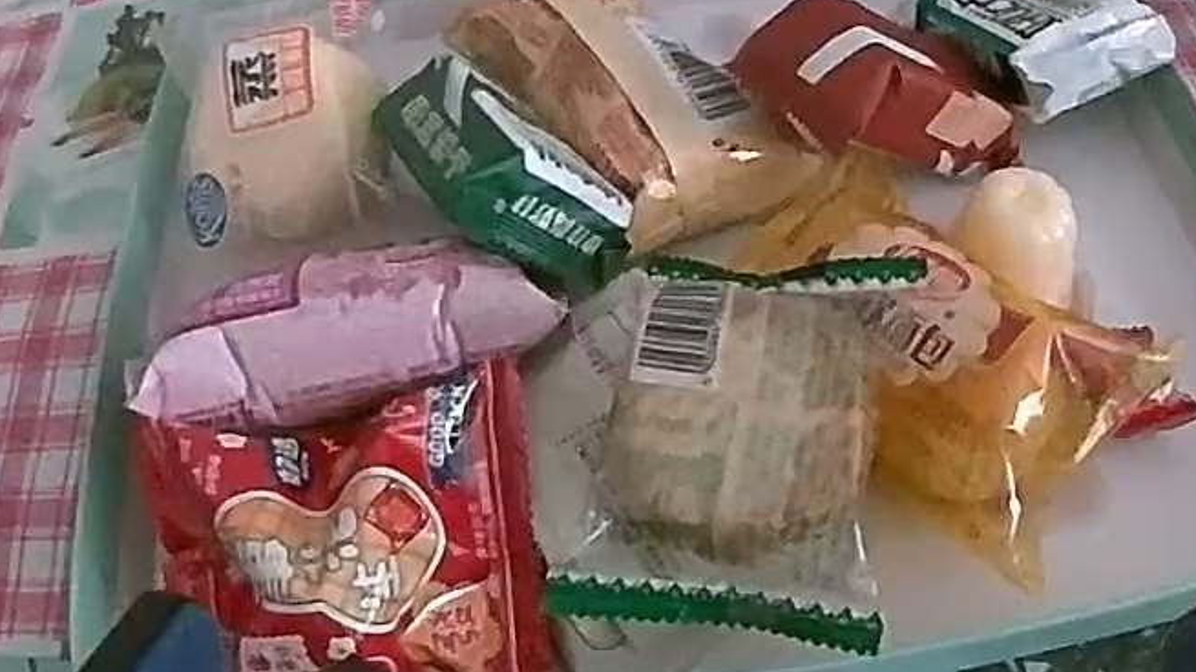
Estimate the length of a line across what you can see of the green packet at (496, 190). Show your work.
Actual size ≈ 2.8 cm
Endpoints: (462, 232), (544, 134)
Size in pixels = √((544 − 462)² + (232 − 134)²) = 128 px
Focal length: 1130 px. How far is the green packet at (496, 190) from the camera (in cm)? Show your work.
Depth = focal length × actual size ÷ size in pixels = 1130 × 2.8 ÷ 128 = 24.7 cm
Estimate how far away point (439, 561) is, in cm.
21.9
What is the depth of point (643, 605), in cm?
21.2
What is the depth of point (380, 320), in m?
0.231
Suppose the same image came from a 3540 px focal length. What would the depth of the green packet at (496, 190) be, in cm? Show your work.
Depth = focal length × actual size ÷ size in pixels = 3540 × 2.8 ÷ 128 = 77.4 cm
